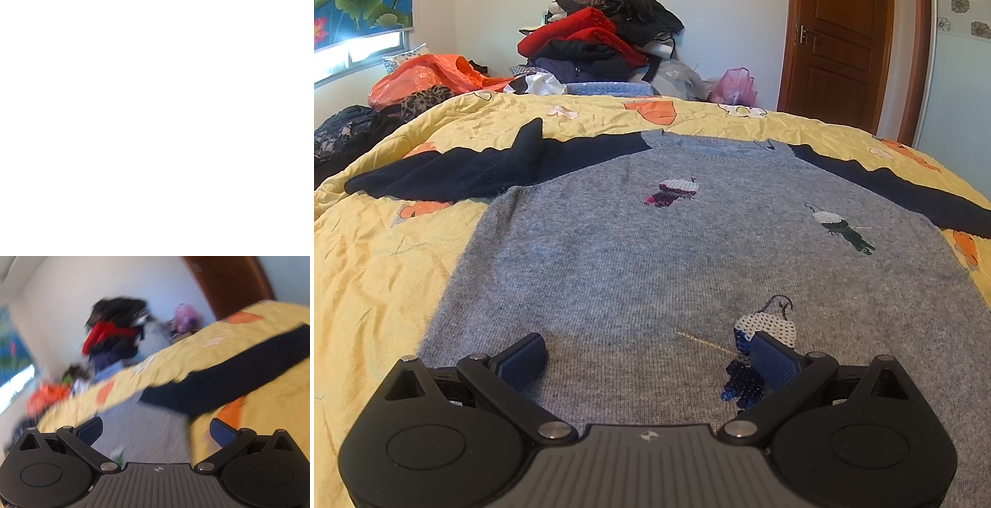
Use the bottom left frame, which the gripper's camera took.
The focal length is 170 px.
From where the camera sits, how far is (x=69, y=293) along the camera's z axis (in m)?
2.110

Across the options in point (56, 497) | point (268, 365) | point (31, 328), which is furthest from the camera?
point (31, 328)

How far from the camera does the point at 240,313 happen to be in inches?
20.38

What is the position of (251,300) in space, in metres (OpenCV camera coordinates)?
(1.318, -1.107, 1.775)

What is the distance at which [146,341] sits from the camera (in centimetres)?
177.1

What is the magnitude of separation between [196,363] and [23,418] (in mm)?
1175

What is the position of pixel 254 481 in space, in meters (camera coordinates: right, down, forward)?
(0.035, 0.035, 0.043)

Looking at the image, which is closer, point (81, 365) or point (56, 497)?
point (56, 497)

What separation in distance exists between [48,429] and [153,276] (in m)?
2.118

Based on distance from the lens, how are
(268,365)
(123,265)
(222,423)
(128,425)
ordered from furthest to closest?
(123,265) → (128,425) → (268,365) → (222,423)

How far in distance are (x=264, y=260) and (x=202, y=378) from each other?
1.142 meters

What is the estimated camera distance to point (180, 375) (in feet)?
1.288

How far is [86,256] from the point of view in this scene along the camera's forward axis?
180.5 cm

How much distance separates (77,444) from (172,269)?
231.8 cm

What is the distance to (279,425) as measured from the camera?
0.145 m

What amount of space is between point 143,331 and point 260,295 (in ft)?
5.603

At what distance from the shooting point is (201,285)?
1.802 metres

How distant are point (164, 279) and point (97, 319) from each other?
40.52 inches

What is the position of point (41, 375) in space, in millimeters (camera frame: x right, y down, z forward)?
(-1624, -83, 1958)

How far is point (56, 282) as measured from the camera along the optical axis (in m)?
2.034

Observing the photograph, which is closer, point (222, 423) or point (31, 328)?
point (222, 423)

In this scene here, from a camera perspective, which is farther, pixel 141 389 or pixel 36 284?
pixel 36 284

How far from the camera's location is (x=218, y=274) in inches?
66.54
